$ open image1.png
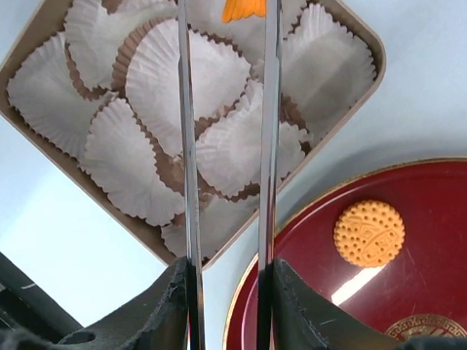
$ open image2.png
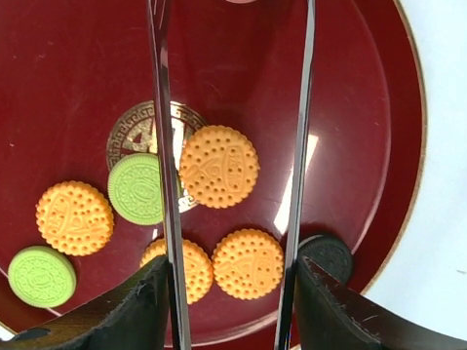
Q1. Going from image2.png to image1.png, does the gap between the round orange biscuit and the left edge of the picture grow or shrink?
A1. Grow

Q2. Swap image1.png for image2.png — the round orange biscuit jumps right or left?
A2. Left

